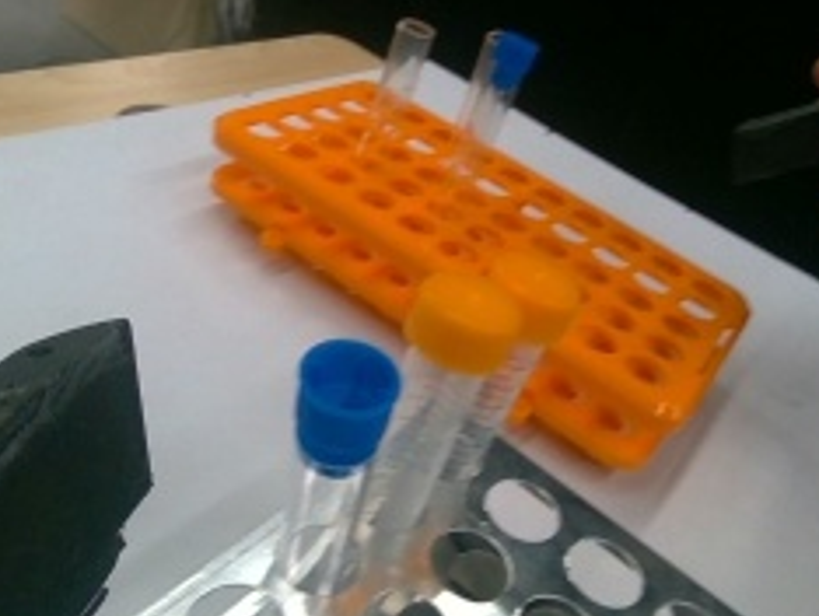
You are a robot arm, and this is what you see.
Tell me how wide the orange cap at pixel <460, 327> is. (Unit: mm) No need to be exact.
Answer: 20
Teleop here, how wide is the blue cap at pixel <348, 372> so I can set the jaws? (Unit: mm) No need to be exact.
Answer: 14
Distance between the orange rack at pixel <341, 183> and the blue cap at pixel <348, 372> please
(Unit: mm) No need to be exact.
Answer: 235
